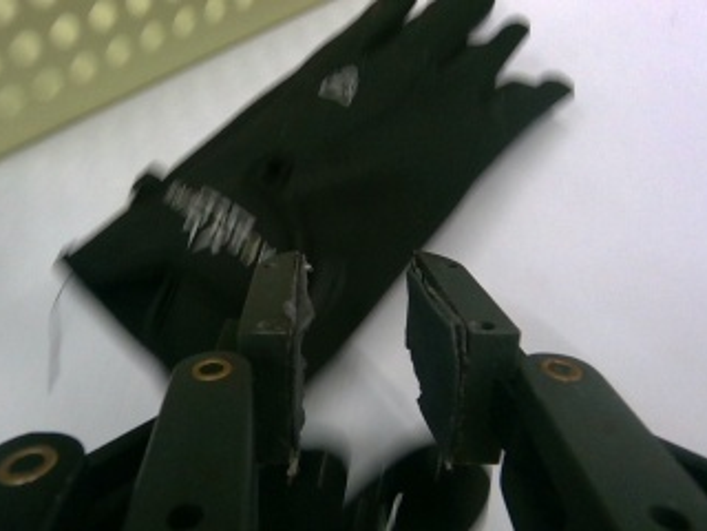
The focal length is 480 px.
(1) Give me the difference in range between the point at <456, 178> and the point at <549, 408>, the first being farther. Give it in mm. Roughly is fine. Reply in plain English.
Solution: The offset in depth of the point at <456, 178> relative to the point at <549, 408> is 103 millimeters.
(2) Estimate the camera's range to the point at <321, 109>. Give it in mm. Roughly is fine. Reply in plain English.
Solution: The camera's distance to the point at <321, 109> comes out to 181 millimeters.
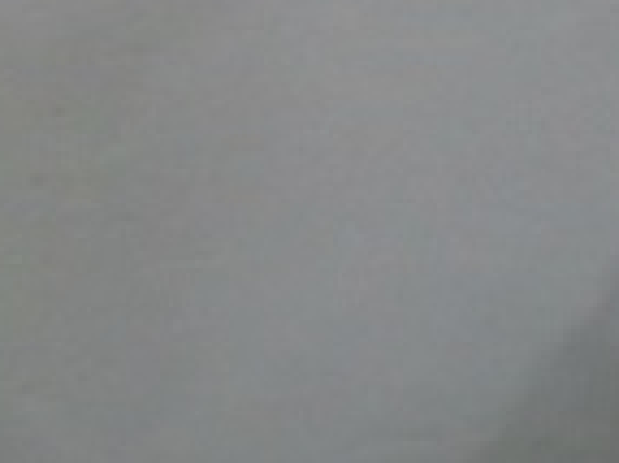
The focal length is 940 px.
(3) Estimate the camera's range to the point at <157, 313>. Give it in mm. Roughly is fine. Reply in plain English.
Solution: The camera's distance to the point at <157, 313> comes out to 102 millimeters.
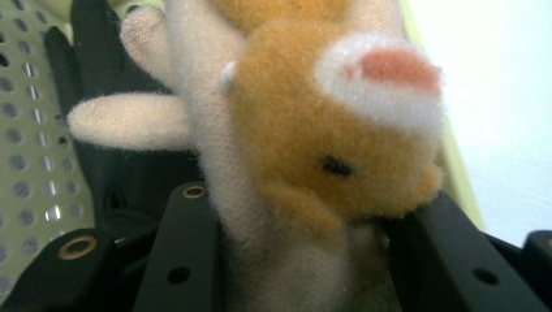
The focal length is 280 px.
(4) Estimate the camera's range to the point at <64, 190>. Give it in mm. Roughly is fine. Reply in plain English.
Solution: The camera's distance to the point at <64, 190> comes out to 176 millimeters.
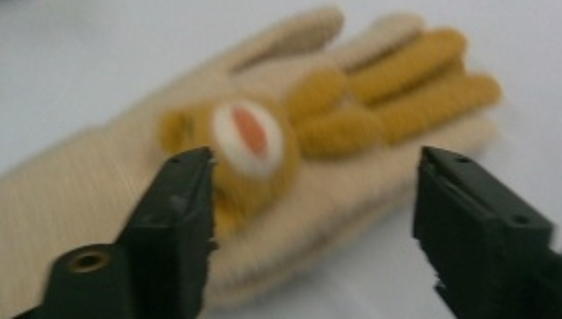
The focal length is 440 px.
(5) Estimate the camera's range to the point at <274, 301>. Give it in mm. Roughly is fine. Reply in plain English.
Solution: The camera's distance to the point at <274, 301> comes out to 164 millimeters.
